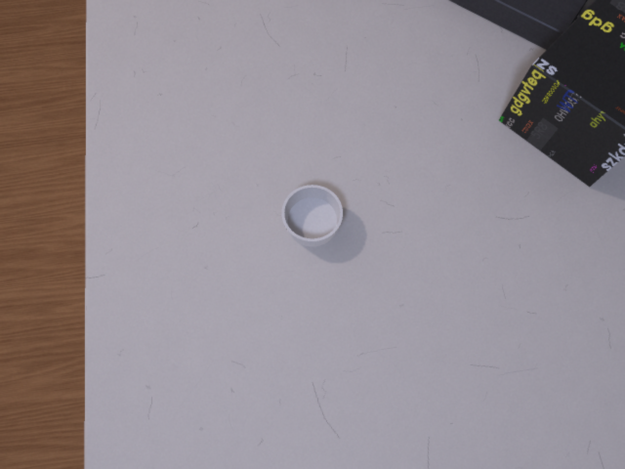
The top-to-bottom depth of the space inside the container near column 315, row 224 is 0.01 meters.
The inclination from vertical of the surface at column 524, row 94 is 0°.
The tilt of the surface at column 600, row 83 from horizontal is 0°.
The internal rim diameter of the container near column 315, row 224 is 0.03 meters.
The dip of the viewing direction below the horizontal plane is 70°.
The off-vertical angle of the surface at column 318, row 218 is 90°.
